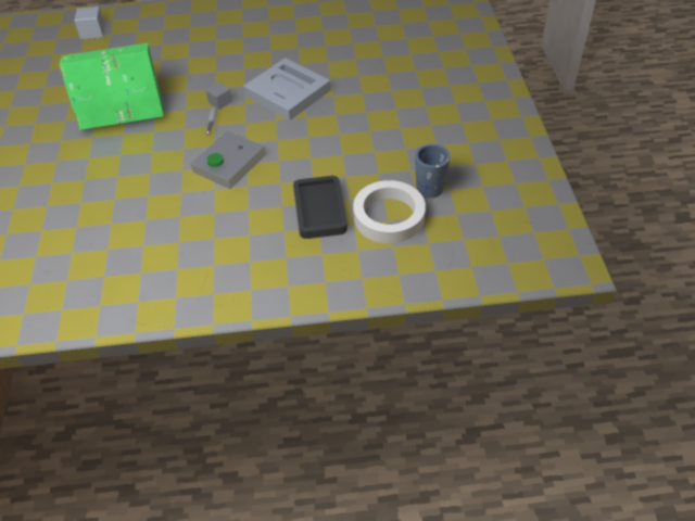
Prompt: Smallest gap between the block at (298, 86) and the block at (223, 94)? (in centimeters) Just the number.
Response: 2.7

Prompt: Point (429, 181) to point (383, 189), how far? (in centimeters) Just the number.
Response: 6.9

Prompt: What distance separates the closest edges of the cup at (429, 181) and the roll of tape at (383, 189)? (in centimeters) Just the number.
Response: 1.2

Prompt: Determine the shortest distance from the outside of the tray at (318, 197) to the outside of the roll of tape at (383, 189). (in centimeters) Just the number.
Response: 1.2

